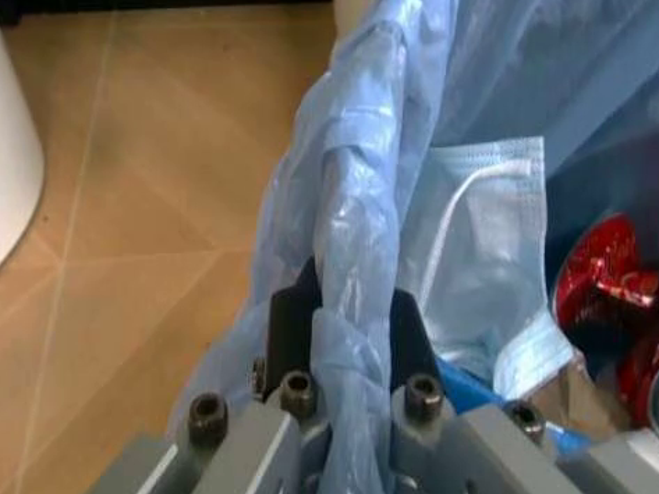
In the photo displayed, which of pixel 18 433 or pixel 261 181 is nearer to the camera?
pixel 18 433

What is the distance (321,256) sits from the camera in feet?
0.332

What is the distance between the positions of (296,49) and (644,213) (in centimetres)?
66.3

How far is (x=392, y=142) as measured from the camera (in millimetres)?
113

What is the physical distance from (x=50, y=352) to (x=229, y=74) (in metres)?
0.431

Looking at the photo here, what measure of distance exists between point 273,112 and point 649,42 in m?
0.582

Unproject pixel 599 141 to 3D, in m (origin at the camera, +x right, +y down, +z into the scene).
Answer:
(0.114, -0.033, 0.202)

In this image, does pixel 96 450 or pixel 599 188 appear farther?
pixel 96 450

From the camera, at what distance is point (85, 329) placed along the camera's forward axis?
0.495 metres

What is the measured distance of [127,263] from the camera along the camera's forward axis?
1.793 ft

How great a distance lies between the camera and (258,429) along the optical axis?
0.079 metres

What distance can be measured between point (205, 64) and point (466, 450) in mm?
758

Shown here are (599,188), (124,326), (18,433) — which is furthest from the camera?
(124,326)

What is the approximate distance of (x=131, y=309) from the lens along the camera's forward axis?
515mm

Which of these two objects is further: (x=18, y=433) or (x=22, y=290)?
(x=22, y=290)

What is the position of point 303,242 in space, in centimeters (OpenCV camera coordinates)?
(-0.8, -0.1, 13.1)

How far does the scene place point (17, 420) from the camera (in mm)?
436

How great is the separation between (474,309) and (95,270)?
1.600 ft

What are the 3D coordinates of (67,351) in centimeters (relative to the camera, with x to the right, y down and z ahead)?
(-29.4, 8.8, 48.0)

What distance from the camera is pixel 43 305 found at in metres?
0.504

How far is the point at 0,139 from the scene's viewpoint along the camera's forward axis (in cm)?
49.0

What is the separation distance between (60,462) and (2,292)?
191mm

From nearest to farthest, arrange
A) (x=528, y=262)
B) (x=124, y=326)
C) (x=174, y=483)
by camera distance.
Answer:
(x=174, y=483), (x=528, y=262), (x=124, y=326)
